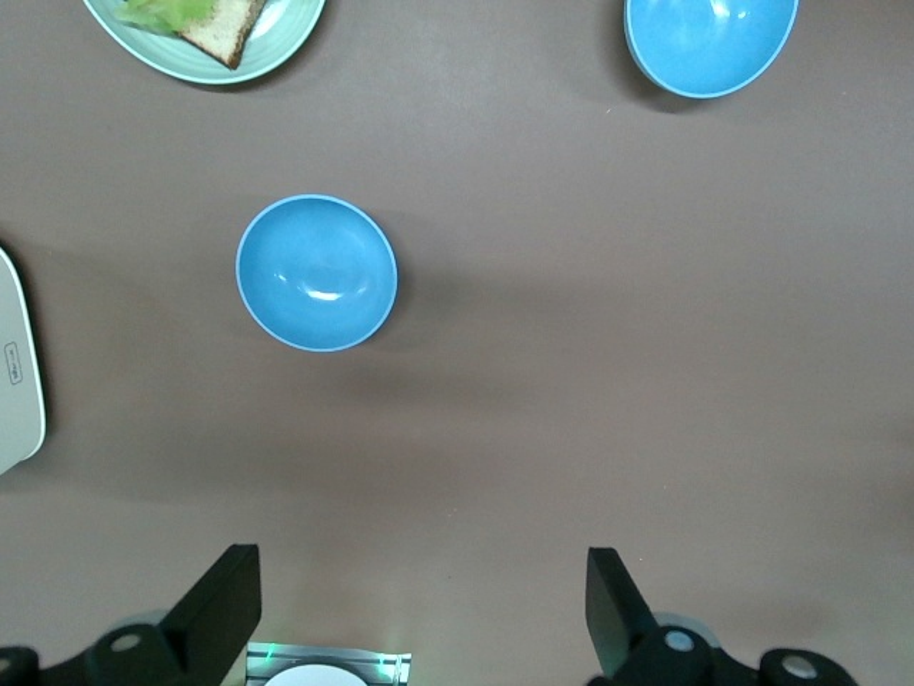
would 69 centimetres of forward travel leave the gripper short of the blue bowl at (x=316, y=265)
No.
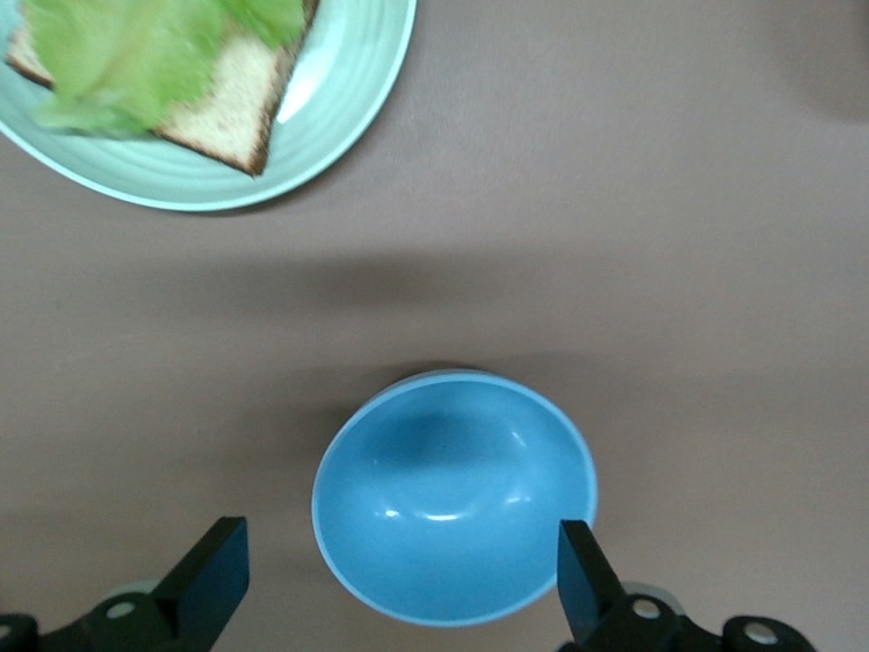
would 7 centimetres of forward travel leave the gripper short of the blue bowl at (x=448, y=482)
Yes.
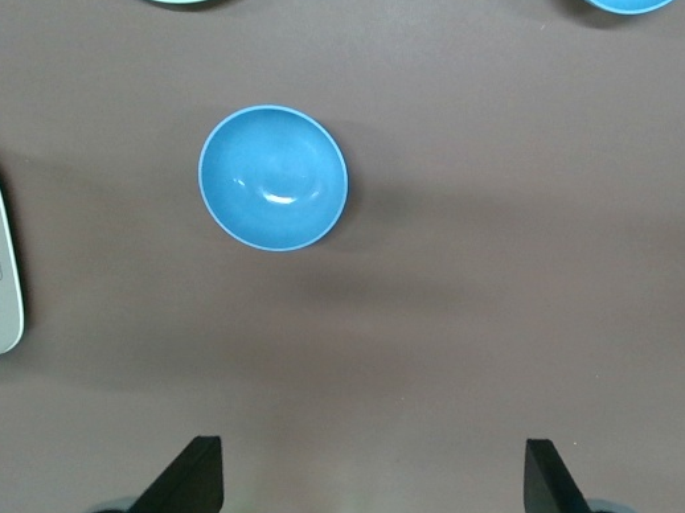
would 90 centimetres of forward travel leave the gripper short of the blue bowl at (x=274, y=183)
No.
